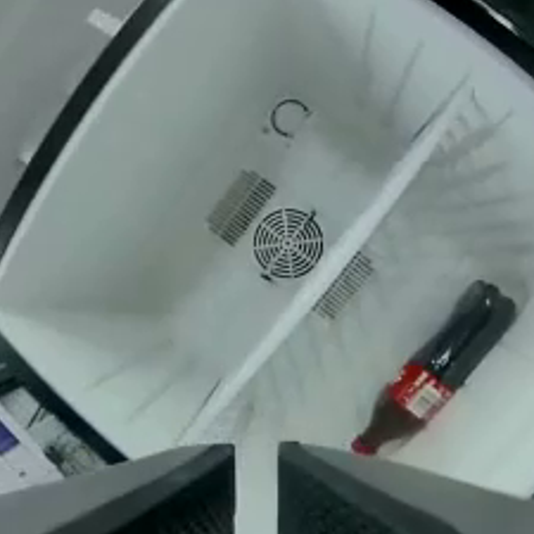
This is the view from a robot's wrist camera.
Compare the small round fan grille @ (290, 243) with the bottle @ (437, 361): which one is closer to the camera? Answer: The bottle.
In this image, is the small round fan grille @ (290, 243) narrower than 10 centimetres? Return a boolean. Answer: True
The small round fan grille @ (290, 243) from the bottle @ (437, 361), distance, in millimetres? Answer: 203 millimetres.
